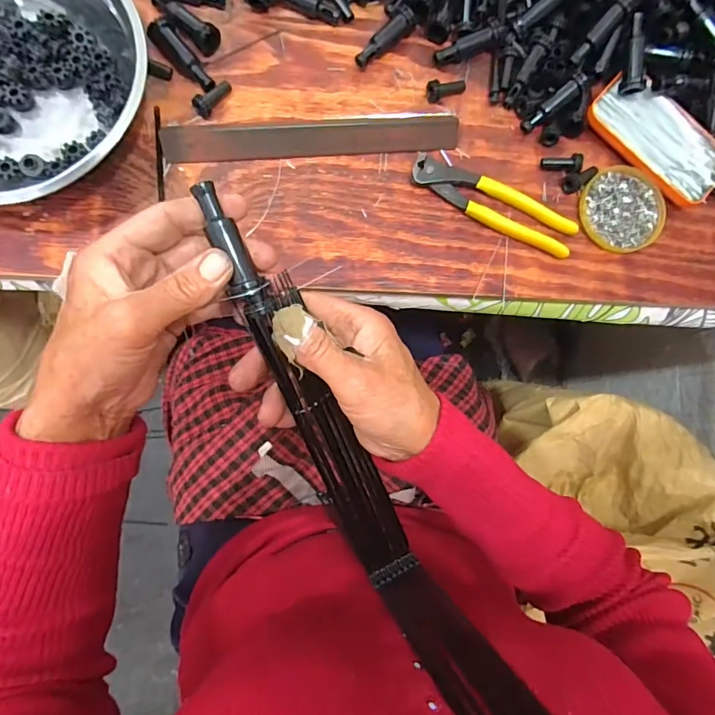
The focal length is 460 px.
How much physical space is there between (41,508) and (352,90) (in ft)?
1.376

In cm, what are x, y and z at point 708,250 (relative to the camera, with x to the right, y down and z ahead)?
(36.4, -11.1, 46.0)

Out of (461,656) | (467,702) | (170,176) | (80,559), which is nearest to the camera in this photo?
(467,702)

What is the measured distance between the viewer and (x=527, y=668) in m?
0.218

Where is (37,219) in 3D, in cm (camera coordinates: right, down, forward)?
(-27.2, -11.8, 39.9)

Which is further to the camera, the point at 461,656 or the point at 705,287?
the point at 705,287

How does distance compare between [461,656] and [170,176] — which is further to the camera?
[170,176]

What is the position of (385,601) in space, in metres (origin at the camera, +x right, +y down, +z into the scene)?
(0.020, 0.169, 0.315)

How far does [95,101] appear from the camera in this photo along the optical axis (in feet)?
1.324

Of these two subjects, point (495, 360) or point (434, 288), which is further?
point (495, 360)

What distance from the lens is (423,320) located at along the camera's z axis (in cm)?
120.3

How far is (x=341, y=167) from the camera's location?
0.428 meters

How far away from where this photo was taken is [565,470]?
0.739 metres

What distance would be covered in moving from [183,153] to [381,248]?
194 mm

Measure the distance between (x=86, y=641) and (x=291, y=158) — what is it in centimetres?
40.5

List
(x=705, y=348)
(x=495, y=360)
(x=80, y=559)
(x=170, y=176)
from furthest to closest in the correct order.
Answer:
(x=495, y=360) → (x=705, y=348) → (x=170, y=176) → (x=80, y=559)

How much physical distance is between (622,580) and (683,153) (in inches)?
16.20

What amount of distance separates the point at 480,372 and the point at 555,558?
38.10 inches

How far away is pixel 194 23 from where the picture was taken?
412 millimetres

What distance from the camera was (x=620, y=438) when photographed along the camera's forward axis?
64.5 centimetres

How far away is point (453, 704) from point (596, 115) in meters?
0.500

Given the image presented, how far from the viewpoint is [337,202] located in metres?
0.423

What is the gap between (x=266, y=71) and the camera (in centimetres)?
43.1
